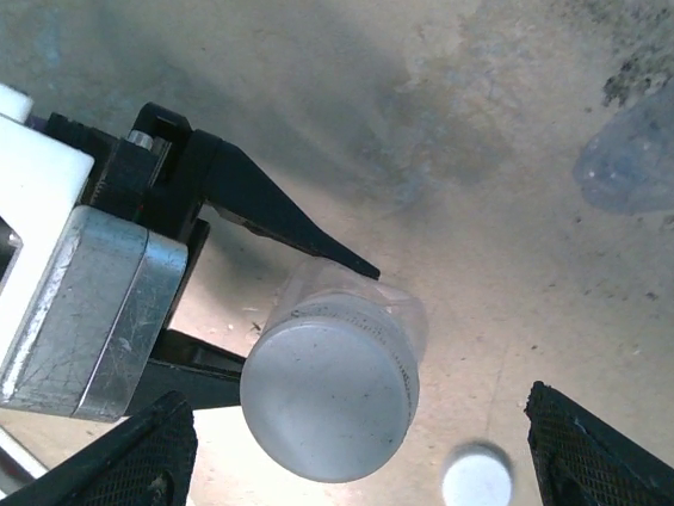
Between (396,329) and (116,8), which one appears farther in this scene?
(116,8)

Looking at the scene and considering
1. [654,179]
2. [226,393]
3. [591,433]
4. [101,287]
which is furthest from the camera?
[654,179]

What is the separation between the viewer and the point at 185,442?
0.092 metres

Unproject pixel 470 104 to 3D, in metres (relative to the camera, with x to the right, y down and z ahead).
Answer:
(0.078, -0.087, 0.270)

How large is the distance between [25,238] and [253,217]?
0.080m

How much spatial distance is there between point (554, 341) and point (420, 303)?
0.081 m

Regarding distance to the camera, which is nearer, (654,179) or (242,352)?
(654,179)

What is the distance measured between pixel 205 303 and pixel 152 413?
0.633 feet

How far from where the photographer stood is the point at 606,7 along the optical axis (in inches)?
10.60

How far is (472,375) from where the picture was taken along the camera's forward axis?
266 millimetres

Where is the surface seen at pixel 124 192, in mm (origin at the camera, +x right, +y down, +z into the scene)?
(-45, -13, 101)

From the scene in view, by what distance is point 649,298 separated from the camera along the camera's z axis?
10.43 inches

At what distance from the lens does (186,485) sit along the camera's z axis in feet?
0.305

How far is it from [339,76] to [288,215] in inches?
5.36

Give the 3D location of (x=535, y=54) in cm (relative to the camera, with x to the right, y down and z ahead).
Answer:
(11.6, -11.7, 27.0)

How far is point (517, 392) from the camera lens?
26.5 cm

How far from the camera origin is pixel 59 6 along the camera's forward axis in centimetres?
27.6

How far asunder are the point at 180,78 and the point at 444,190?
16.6cm

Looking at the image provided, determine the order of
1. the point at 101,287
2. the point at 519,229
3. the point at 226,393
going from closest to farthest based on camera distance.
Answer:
the point at 101,287 → the point at 226,393 → the point at 519,229

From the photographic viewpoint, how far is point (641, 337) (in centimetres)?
26.4

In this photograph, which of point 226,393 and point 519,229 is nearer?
point 226,393

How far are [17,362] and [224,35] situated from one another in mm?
237

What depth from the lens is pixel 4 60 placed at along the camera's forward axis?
0.276 meters
